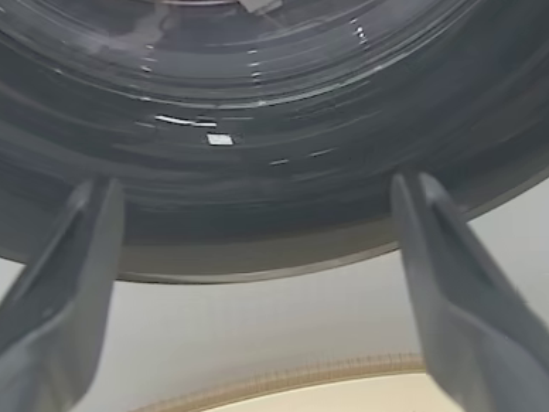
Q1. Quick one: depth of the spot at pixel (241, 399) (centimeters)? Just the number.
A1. 37.7

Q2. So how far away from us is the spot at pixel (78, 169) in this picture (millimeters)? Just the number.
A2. 280

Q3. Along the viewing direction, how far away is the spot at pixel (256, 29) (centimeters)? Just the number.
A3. 32.9

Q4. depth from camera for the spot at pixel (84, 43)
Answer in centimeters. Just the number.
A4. 29.0

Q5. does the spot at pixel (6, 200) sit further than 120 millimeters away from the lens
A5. Yes

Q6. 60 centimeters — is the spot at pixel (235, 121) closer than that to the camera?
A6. Yes

